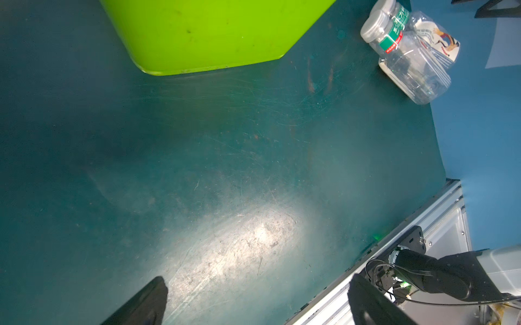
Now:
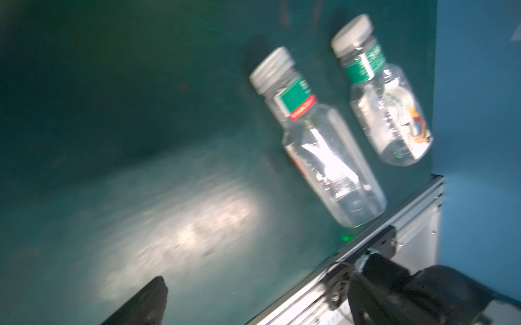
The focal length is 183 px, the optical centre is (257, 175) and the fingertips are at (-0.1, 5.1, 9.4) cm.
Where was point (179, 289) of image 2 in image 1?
[257, 271]
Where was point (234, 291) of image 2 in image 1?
[293, 276]
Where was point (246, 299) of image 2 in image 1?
[302, 285]
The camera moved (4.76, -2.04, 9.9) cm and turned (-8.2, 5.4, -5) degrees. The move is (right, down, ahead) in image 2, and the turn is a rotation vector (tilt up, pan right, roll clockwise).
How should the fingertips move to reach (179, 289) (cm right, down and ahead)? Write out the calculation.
Match in image 1: (257, 271)
Lens distortion: small
With the camera's turn undone = (257, 271) rotated by (8.2, -5.4, 5) degrees = (233, 239)
Shift in x = 233 - 179 = 54 px
Pixels from centre = 233 - 257 = -24 px
Depth = (focal length · move right - pixels from centre · move ahead) / shift = (183 · 4.76 - (-24) · 9.9) / 54 = (871.08 - (-237.6)) / 54 = 1108.68 / 54 = 20.5 cm
Right of the camera ≈ -8.7 cm
Down from the camera ≈ 11.8 cm
Offset = (right, down, depth) - fingertips = (-8.7, 11.8, 20.5) - (-0.1, 5.1, 9.4) = (-8.6, 6.7, 11.1) cm
Between the fingers? no
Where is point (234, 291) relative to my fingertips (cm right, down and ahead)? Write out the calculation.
Match in image 1: (293, 276)
Lens distortion: small
With the camera's turn undone = (293, 276) rotated by (8.2, -5.4, 5) degrees = (266, 245)
Shift in y = 245 - 291 = -46 px
Pixels from centre = 245 - 175 = 70 px
Depth = (focal length · move down - pixels from centre · move ahead) / shift = (183 · (-2.04) - 70 · 9.9) / (-46) = (-373.32 - 693) / (-46) = -1066.32 / (-46) = 23.2 cm
Right of the camera ≈ -2.9 cm
Down from the camera ≈ 13.6 cm
Offset = (right, down, depth) - fingertips = (-2.9, 13.6, 23.2) - (-0.1, 5.1, 9.4) = (-2.8, 8.5, 13.8) cm
Between the fingers? no
